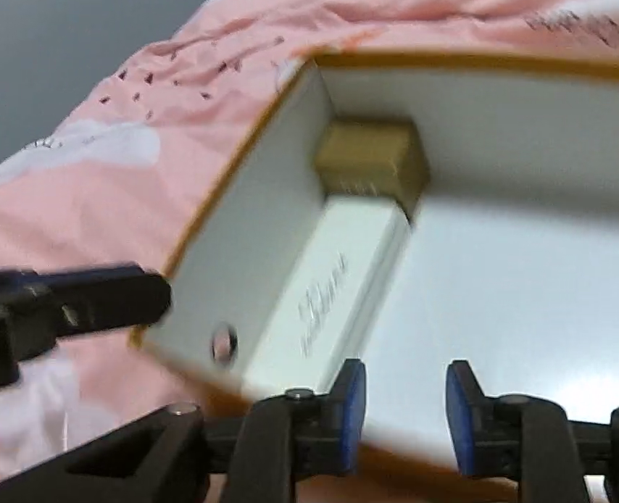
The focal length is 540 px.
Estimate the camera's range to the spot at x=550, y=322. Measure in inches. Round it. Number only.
12
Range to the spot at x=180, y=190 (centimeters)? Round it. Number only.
42
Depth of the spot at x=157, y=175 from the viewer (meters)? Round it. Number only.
0.43
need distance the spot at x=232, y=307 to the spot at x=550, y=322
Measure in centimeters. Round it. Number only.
19
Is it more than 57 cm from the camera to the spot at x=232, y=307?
No.
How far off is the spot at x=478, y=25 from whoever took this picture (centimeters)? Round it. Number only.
46
